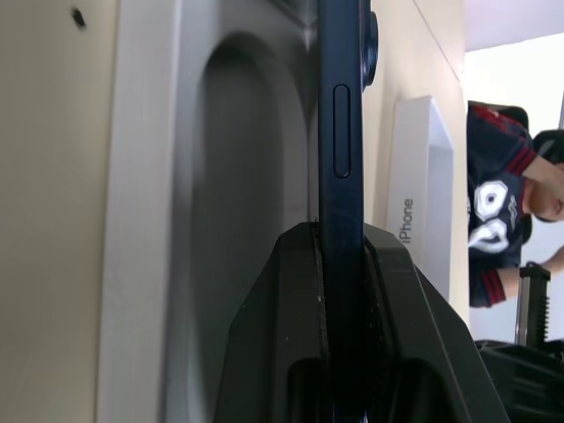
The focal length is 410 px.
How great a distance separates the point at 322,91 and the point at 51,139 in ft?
0.179

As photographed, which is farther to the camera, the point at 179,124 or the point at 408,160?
the point at 408,160

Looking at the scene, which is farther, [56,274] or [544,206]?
[544,206]

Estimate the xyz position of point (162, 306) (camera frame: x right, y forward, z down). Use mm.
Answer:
(-25, 86, 20)

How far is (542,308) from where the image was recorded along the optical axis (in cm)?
21.0

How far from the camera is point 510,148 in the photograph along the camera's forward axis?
93.1 cm

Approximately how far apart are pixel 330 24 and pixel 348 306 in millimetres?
54

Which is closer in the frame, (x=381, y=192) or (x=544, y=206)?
(x=381, y=192)

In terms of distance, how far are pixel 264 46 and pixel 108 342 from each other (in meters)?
0.090

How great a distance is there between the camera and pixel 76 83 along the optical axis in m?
0.084

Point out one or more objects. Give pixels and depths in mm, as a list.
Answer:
- person (509,209): 989 mm

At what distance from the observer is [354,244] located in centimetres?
7.4

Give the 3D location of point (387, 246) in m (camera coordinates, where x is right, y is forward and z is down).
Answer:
(0.021, 0.080, 0.007)

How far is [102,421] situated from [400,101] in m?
0.259

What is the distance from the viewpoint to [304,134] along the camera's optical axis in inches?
5.66

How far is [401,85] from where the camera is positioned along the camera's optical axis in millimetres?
305

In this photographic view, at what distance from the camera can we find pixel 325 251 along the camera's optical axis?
7.4cm

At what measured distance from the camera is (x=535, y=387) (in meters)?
0.166
